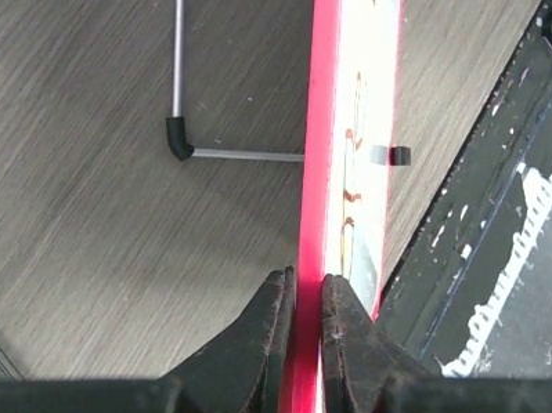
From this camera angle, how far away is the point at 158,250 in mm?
355

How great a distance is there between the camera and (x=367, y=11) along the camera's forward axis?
184 millimetres

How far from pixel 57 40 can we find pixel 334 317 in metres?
0.265

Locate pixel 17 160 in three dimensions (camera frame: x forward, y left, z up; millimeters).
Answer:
(313, 131, 23)

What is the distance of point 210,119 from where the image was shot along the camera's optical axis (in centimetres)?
36.4

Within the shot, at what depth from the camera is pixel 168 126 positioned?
0.349m

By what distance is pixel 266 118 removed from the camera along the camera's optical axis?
0.383 meters

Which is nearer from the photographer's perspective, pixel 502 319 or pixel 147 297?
pixel 147 297

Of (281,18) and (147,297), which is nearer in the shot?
(147,297)

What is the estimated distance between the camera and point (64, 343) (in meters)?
0.332

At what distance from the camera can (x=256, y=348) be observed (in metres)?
0.093

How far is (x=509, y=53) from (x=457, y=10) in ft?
0.235

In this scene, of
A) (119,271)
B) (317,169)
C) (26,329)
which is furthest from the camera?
(119,271)

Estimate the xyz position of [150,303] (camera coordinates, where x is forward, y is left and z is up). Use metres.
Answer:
(0.355, 0.073, -0.057)

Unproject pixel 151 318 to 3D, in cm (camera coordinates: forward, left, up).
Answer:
(35.6, 7.3, -6.6)

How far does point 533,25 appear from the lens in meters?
0.510

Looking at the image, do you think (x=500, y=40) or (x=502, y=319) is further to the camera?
(x=502, y=319)

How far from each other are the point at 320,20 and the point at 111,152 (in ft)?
0.734

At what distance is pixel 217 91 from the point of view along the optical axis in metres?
0.365

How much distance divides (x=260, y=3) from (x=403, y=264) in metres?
0.219

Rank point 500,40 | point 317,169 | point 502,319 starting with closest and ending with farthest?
point 317,169 < point 500,40 < point 502,319

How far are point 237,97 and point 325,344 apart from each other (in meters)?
0.294

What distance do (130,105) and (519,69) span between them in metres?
0.341
